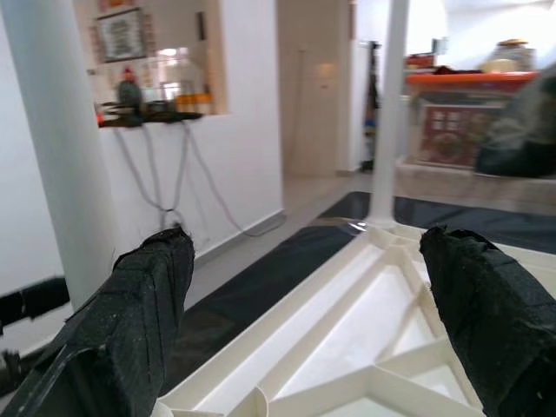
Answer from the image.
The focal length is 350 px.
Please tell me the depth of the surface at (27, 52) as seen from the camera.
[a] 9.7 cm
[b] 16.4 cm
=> [b] 16.4 cm
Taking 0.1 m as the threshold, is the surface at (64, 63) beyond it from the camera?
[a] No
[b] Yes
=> [b] Yes
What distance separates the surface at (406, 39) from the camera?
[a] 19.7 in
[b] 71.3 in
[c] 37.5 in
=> [a] 19.7 in
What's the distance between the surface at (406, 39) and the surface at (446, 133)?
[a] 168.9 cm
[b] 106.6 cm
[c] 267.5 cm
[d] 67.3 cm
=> [d] 67.3 cm
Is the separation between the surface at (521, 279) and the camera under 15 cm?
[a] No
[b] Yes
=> [b] Yes
